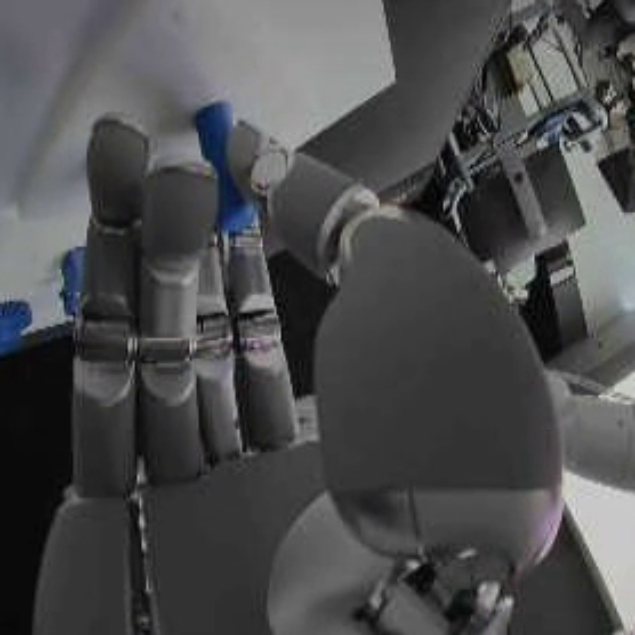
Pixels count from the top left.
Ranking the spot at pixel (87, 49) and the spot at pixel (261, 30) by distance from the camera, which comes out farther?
The spot at pixel (261, 30)
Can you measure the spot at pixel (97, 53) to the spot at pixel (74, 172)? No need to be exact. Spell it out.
Five centimetres
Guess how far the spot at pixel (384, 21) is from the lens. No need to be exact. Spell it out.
Twelve centimetres
